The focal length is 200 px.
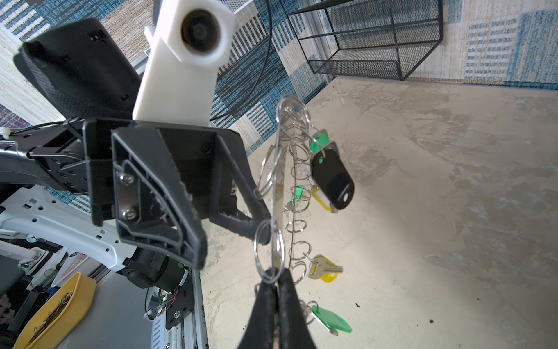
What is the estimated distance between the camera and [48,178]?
195mm

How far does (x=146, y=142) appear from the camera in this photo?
0.349ft

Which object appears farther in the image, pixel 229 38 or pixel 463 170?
pixel 463 170

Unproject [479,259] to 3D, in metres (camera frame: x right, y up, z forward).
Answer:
(0.252, -0.102, 0.242)

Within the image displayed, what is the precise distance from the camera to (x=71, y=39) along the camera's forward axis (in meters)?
0.14

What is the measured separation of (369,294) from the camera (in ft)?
0.91

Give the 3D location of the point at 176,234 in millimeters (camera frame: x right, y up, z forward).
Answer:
(-53, -31, 105)

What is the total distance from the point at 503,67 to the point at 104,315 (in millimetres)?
1117

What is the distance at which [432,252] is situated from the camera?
0.887ft

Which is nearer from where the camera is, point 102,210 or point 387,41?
point 102,210

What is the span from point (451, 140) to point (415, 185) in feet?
0.36

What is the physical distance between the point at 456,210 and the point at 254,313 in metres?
0.35

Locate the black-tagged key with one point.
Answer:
(332, 178)

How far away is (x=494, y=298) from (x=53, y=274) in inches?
60.85

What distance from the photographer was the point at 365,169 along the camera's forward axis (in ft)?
1.35

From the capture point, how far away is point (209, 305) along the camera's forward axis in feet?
1.34

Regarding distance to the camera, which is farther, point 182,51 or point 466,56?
point 466,56

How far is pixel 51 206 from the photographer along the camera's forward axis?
332 millimetres
